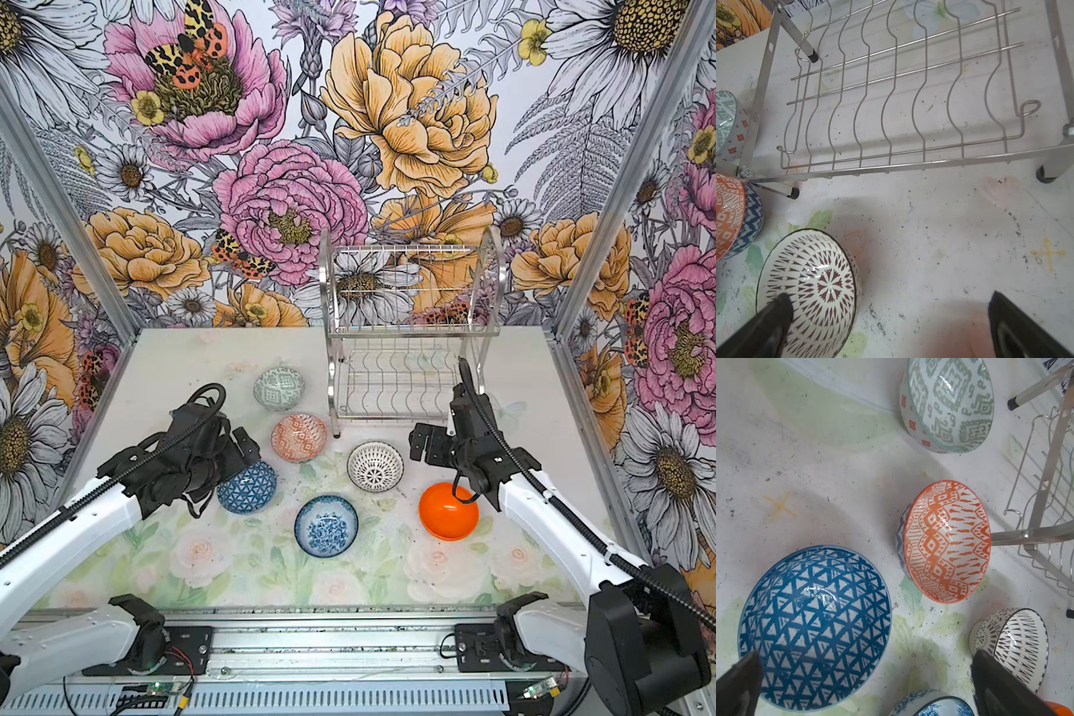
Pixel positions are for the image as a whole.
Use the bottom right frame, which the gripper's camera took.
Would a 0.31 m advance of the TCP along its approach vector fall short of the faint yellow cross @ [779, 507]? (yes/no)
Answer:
no
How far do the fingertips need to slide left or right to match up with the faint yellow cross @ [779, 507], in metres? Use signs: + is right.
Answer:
-0.081
